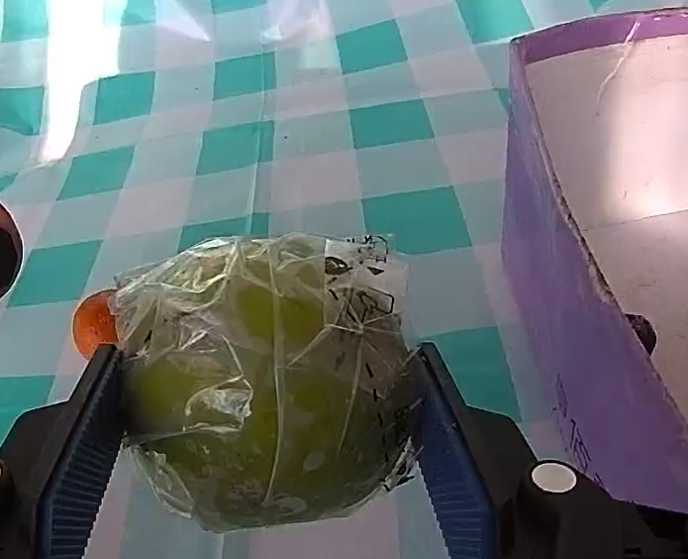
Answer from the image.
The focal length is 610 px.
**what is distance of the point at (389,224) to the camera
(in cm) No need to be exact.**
35 cm

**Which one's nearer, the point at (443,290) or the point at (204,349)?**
The point at (204,349)

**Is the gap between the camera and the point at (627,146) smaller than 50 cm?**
Yes

